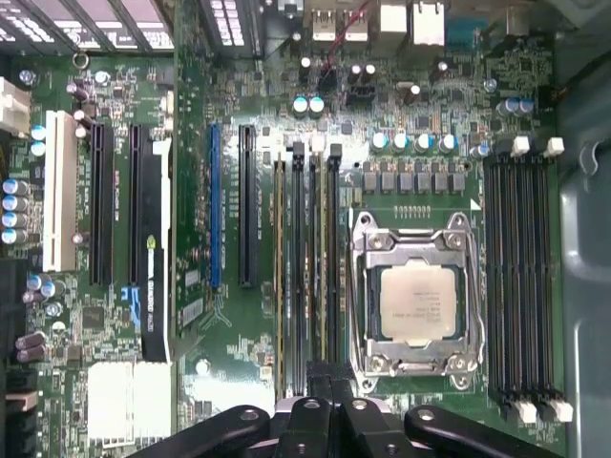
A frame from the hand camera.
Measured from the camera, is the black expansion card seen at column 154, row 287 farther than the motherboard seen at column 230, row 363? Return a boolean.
false
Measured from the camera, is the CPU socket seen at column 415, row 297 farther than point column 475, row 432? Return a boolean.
true
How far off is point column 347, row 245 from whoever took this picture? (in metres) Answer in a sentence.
Point column 347, row 245 has a depth from the camera of 0.219m.
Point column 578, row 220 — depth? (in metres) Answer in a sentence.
The z-distance from the camera to point column 578, row 220 is 0.220m.
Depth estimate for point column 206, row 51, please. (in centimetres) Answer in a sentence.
Measured from the camera, point column 206, row 51 is 19.3cm away.
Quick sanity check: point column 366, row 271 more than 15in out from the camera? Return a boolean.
false
